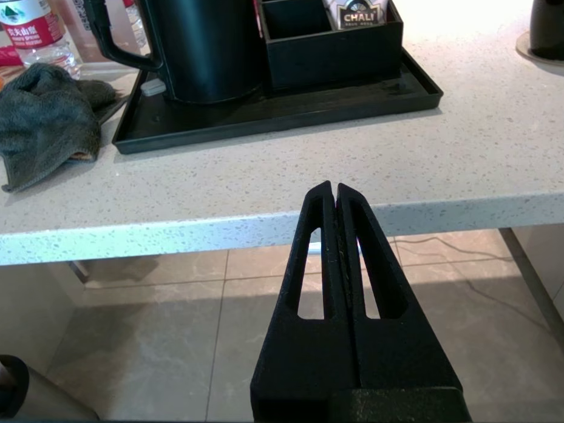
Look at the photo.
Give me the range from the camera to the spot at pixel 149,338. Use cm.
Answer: It's roughly 125 centimetres from the lens.
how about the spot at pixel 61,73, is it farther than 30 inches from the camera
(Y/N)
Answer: N
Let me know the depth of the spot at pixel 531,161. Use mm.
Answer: Close to 348 millimetres.
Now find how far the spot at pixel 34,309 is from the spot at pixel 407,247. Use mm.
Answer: Just about 1200 millimetres.
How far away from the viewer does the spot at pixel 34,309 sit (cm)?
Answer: 120 centimetres from the camera.
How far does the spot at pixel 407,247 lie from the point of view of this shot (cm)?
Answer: 135 centimetres from the camera.
